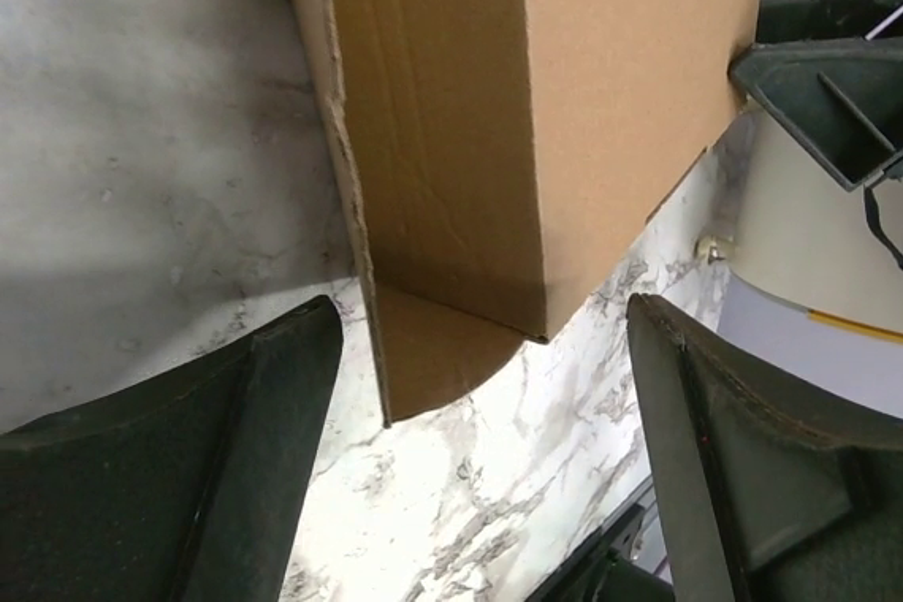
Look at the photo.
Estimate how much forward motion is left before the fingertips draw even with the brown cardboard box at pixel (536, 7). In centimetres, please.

Along the tool axis, the brown cardboard box at pixel (536, 7) sits beyond the tool tip by 2.2 cm.

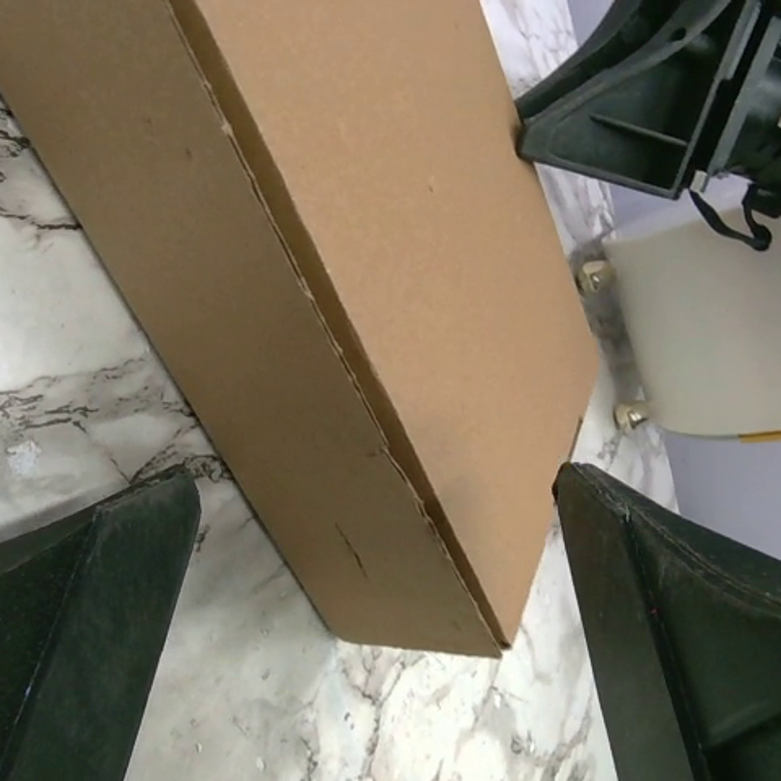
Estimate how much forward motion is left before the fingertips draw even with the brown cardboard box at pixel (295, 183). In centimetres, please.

Along the tool axis, the brown cardboard box at pixel (295, 183) sits beyond the tool tip by 4.0 cm.

